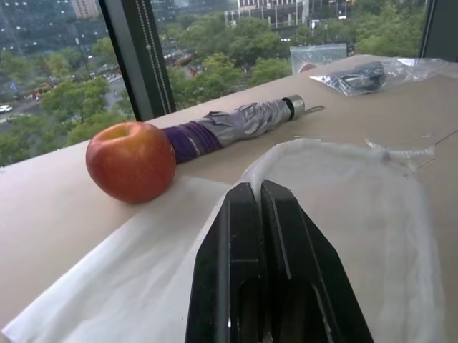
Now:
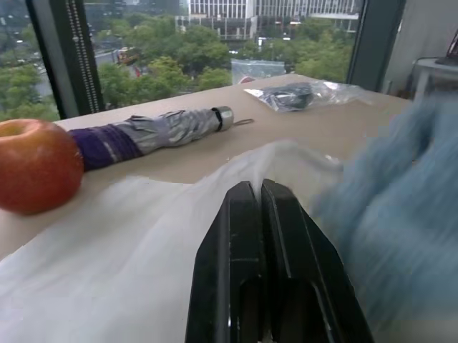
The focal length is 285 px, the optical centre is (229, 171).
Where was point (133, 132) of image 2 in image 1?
[213, 127]
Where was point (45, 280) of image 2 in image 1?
[164, 259]
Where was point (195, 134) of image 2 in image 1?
[269, 125]
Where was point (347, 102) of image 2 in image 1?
[427, 78]
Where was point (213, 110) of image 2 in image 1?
[284, 100]
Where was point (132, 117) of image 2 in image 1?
[210, 113]
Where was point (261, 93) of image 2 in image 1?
[328, 78]
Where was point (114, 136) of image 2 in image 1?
[197, 131]
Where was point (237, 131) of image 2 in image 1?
[309, 119]
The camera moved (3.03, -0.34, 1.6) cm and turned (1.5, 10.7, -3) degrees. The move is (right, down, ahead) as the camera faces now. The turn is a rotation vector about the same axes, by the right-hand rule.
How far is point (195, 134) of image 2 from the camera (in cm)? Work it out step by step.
In image 1: (269, 125)
Lens distortion: small
Without the rotation = (269, 125) rotated by (-1.5, -10.7, 3) degrees = (218, 134)
Parallax in x = 218 - 195 = 23 px
Pixels from centre = 218 - 229 = -11 px
Depth = (focal length * move right - pixels from centre * move ahead) / parallax = (285 * 3.03 - (-11) * 1.6) / 23 = (863.55 - (-17.6)) / 23 = 881.15 / 23 = 38.3 cm
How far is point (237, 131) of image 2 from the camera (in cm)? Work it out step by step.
In image 1: (309, 119)
Lens distortion: small
Without the rotation = (309, 119) rotated by (-1.5, -10.7, 3) degrees = (256, 131)
Parallax in x = 256 - 237 = 19 px
Pixels from centre = 256 - 229 = 27 px
Depth = (focal length * move right - pixels from centre * move ahead) / parallax = (285 * 3.03 - 27 * 1.6) / 19 = (863.55 - 43.2) / 19 = 820.35 / 19 = 43.2 cm
